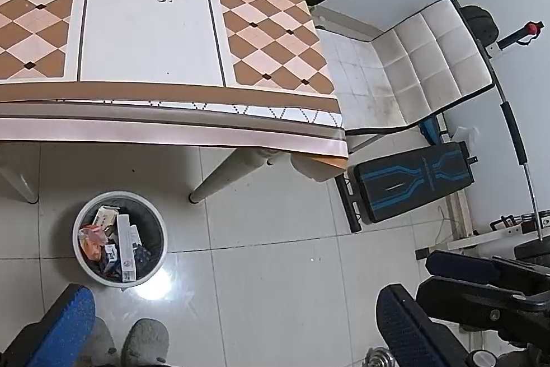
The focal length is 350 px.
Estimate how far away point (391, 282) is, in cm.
149.5
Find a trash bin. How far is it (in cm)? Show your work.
Pixel: (141, 211)
Edge pixels: (119, 190), (119, 288)
Size in the image = 288 - 190 = 98 px
Real size ~ 25.0 cm
Distance = focal length * real size / size in the image = 350 * 25.0 / 98 = 89.3 cm
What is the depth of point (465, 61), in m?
1.031
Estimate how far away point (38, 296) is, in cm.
89.1
